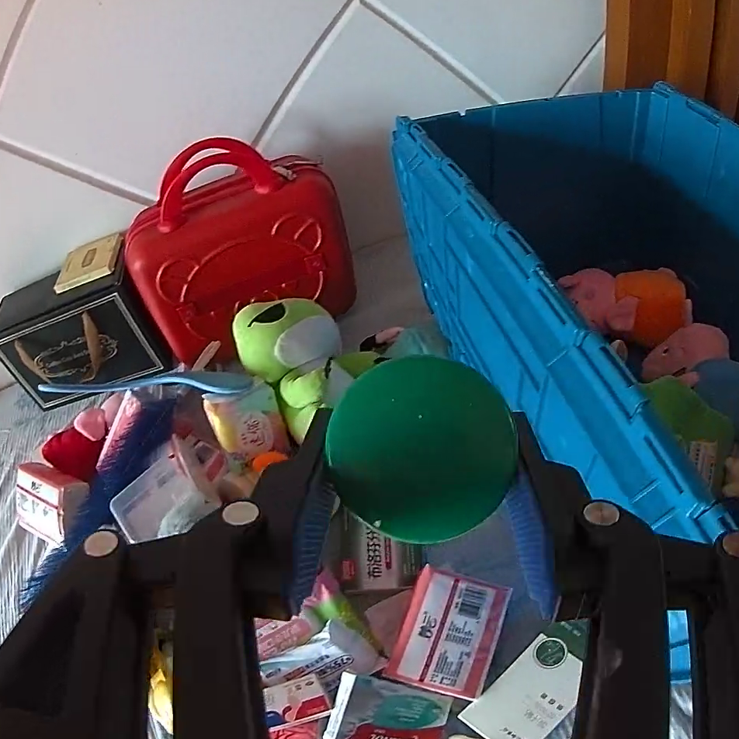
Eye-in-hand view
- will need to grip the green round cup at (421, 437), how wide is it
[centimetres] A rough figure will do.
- About 4 centimetres.
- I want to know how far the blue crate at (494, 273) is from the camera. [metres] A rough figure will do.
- About 0.33 metres.
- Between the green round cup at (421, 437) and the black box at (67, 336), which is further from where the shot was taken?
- The black box.
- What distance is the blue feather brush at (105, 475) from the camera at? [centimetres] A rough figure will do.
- About 41 centimetres.
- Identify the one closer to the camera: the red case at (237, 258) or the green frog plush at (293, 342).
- The green frog plush.
